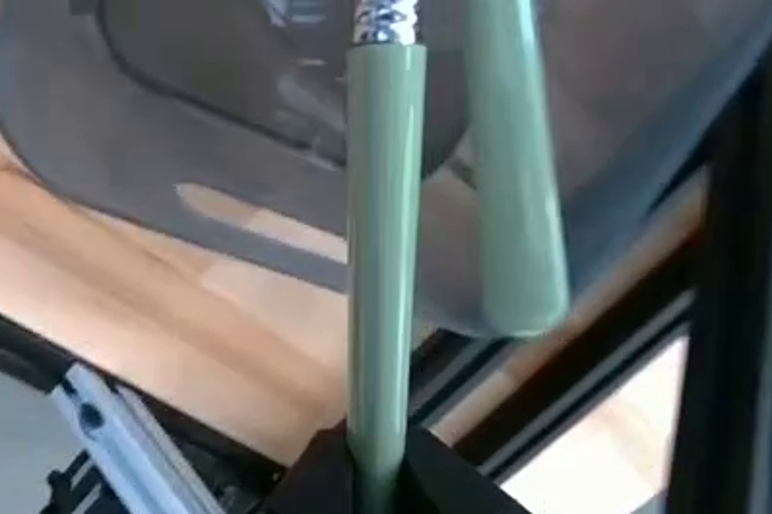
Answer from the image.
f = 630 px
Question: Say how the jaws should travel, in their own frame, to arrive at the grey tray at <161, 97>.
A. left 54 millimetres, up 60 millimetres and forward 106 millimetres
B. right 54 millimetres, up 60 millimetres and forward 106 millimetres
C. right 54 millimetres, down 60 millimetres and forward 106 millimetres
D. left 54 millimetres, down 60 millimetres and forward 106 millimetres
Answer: A

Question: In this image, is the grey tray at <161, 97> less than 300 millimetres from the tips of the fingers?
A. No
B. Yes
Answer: B

